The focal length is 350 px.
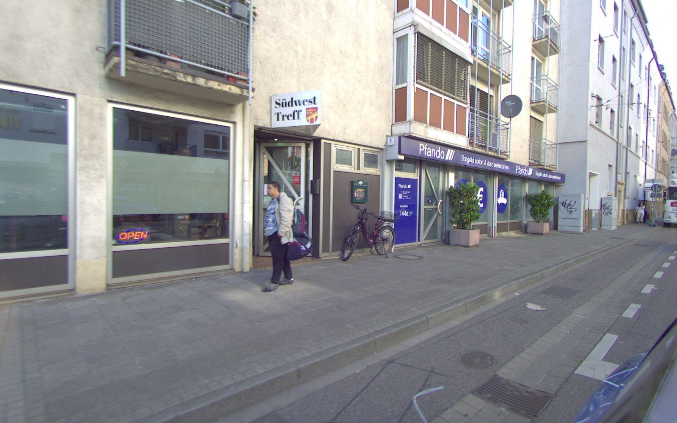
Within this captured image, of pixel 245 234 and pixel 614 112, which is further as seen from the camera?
pixel 614 112

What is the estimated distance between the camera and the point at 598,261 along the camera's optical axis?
9.30 meters

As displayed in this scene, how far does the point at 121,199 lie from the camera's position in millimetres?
5115

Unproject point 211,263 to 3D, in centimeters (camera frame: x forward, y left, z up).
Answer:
(600, 210, -93)

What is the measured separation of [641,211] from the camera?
25730mm

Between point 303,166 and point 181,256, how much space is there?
10.1 feet

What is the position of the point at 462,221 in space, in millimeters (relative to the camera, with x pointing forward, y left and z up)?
(10829, -3960, -411)

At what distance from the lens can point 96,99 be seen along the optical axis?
481cm

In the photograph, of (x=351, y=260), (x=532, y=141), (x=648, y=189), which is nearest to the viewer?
(x=351, y=260)

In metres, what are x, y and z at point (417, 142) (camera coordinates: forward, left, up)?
(9.09, -2.17, 1.62)

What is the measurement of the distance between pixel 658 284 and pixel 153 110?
949cm

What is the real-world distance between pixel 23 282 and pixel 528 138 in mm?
17408

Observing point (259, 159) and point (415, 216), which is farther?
point (415, 216)

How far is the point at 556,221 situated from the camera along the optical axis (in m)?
18.7

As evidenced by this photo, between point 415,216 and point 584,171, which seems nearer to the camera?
point 415,216

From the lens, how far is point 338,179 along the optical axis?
7.97 meters

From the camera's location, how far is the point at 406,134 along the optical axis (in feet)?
28.9

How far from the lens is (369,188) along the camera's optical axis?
8.72m

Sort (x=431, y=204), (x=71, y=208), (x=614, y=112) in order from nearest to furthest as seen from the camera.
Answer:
(x=71, y=208), (x=431, y=204), (x=614, y=112)

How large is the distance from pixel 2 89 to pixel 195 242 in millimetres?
3040

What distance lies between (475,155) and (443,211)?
2.03 meters

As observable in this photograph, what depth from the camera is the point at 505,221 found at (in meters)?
14.5

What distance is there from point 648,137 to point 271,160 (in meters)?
39.1
